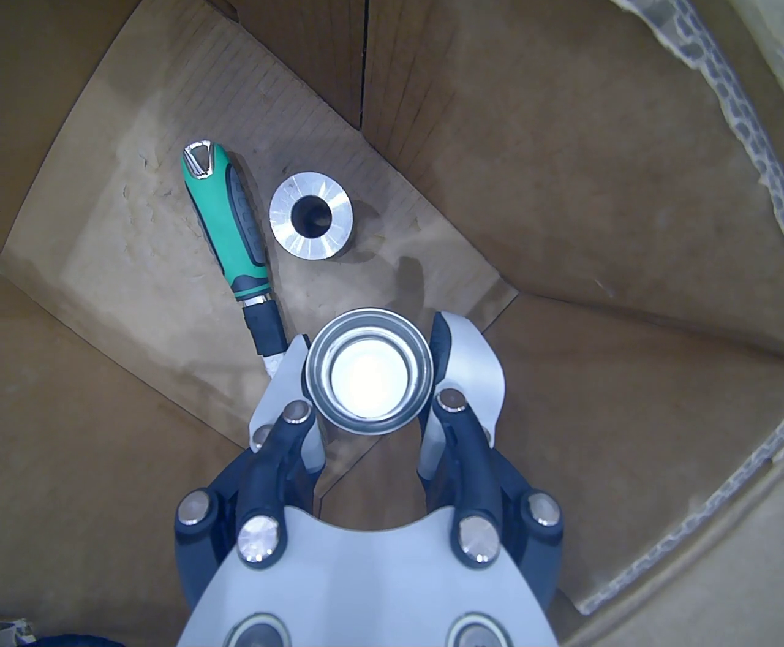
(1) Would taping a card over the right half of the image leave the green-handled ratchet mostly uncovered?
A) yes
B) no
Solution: A
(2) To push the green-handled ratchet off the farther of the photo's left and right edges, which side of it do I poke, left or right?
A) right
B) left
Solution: B
